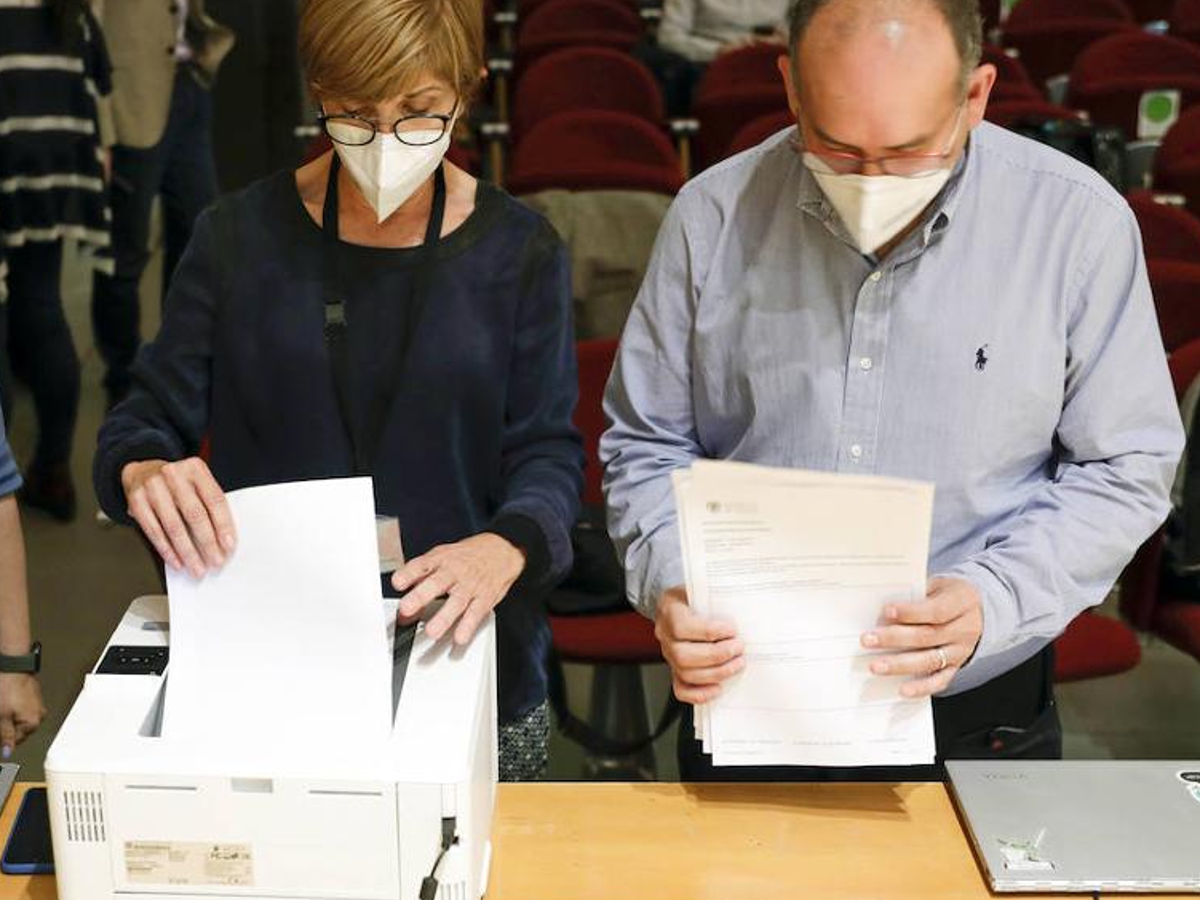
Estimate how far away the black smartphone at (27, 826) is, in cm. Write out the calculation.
Edge pixels: (31, 787), (31, 875)
Actual span parallel to the image plane ≈ 8.7 cm
Apparent span = 875 - 787 = 88 px
Focal length ≈ 1710 px
Distance from the camera = focal length · actual span / apparent span = 1710 · 8.7 / 88 = 169.1 cm
